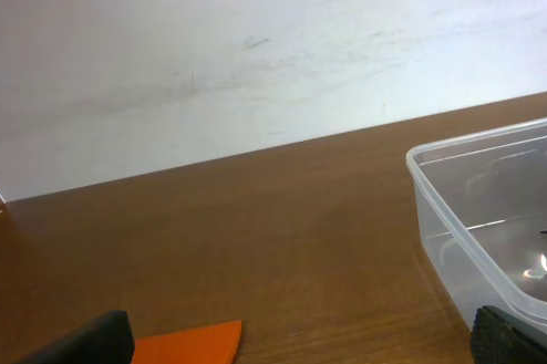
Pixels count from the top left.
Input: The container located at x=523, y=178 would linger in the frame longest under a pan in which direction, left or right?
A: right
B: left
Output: A
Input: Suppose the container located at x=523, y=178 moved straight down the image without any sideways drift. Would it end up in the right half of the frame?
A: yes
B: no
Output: A
